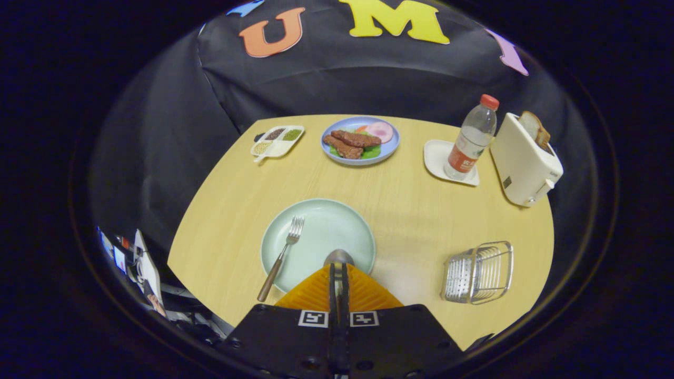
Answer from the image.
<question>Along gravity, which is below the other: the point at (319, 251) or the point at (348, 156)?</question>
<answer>The point at (319, 251)</answer>
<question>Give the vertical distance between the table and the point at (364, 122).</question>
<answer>Around 25 millimetres</answer>
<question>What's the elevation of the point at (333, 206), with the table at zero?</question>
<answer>Around 15 millimetres</answer>
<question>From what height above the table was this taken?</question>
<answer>Around 288 millimetres</answer>
